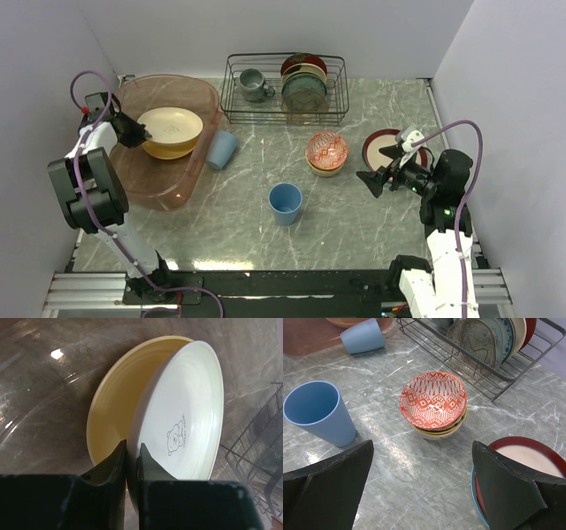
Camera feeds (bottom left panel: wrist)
[INFO] viewer distance to the white plate at (186, 406): 0.192 m
[INFO] forward distance from the jaw tips along the gripper's pointing direction to the orange-yellow plate at (119, 393): 0.070 m
[INFO] the white plate at (186, 406) lateral offset from jaws: Right 0.055 m
